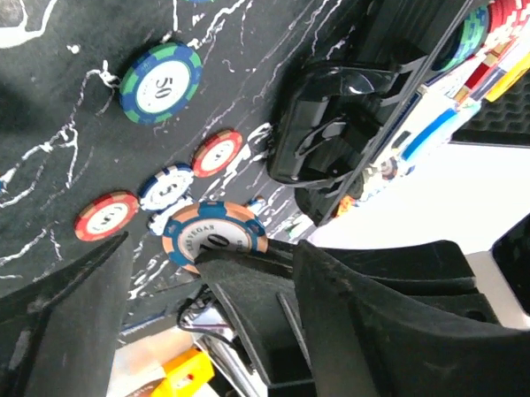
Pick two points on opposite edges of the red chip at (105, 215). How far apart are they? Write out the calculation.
Actual size: about 4.0 cm
Edge pixels: (76, 235), (135, 196)
Size in the image = sqrt((135 - 76)^2 + (235 - 196)^2) = 71 px
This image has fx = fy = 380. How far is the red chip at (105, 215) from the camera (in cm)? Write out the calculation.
Distance = focal length * actual size / size in the image = 380 * 4.0 / 71 = 21.4 cm
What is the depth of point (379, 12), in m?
0.22
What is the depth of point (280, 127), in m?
0.27
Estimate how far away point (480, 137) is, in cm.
48.9
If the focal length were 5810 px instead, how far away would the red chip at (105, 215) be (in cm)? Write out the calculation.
Distance = focal length * actual size / size in the image = 5810 * 4.0 / 71 = 327.3 cm
